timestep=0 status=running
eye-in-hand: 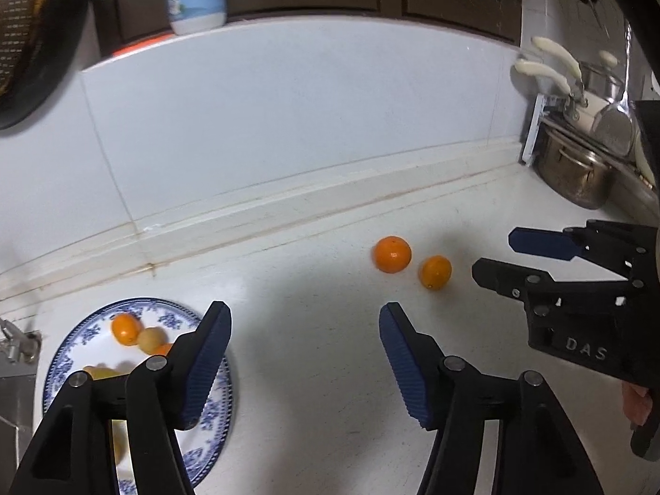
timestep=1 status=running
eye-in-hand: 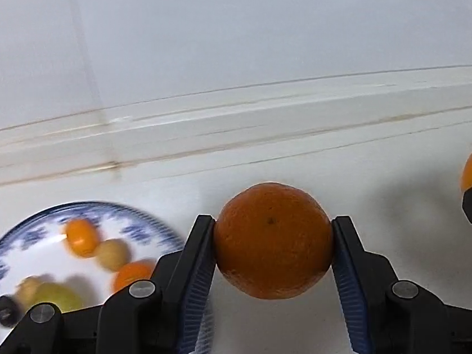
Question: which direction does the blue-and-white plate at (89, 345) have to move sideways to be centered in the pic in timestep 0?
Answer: right

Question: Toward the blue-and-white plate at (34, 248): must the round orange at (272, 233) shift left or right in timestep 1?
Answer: left

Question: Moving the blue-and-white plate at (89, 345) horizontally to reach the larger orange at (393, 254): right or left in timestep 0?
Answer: right

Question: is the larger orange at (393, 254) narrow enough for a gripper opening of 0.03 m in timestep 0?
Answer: No

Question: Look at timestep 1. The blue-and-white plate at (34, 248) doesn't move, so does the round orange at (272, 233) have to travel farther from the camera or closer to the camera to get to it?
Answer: farther

